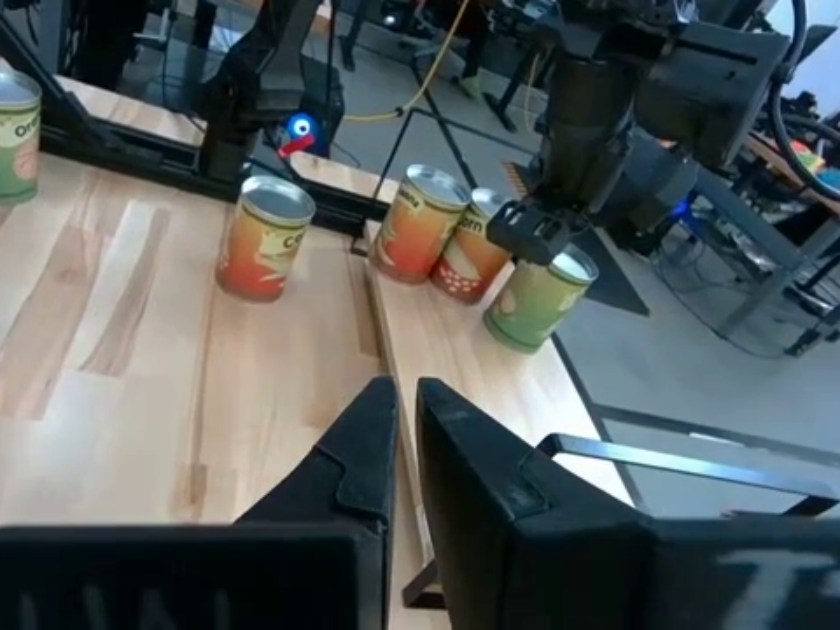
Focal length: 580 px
Moving the red-orange can seen at (275, 209) which way, left or right, would make it less off-centre in the picture?

right

If this shot were printed on clear film and looked at from the front, would the red-orange can seen at (275, 209) appear on the right or left of the green can seen at (539, 291)?

left

